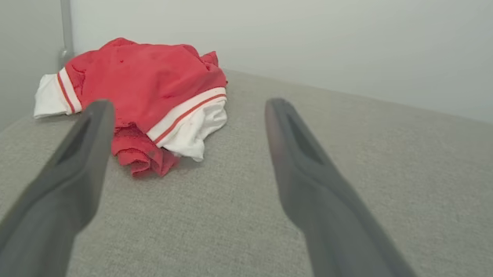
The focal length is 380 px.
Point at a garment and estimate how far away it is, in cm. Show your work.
Pixel: (161, 82)
Edges: (35, 97), (225, 116)
Size in the image = √((225 - 35)² + (116 - 97)²) = 191 px
Physical size ≈ 21.4 cm
Distance = focal length · physical size / size in the image = 380 · 21.4 / 191 = 42.6 cm
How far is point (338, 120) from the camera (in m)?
0.447
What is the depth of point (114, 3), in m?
0.849
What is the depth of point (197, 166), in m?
0.352
